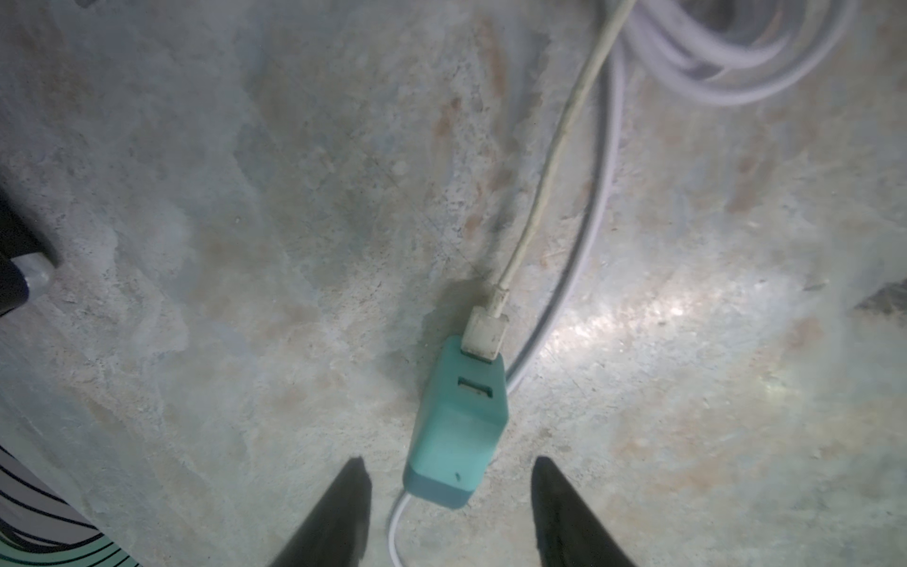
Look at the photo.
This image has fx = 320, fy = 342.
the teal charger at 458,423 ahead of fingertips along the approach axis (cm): 1.5
